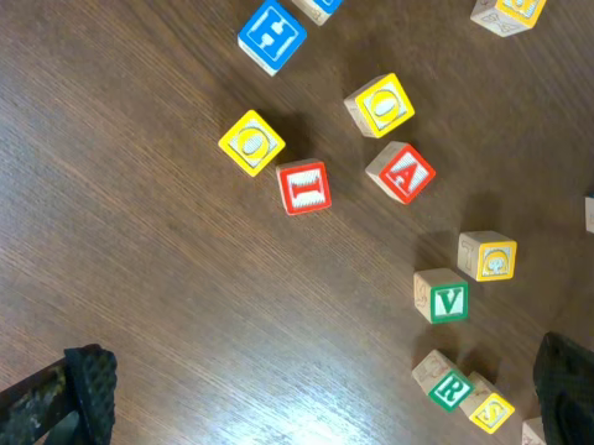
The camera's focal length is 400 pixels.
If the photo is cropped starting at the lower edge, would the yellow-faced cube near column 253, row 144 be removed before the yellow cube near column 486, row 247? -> no
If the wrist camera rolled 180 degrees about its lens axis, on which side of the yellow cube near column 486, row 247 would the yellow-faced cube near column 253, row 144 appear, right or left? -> right
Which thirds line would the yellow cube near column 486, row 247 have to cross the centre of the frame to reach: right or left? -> left
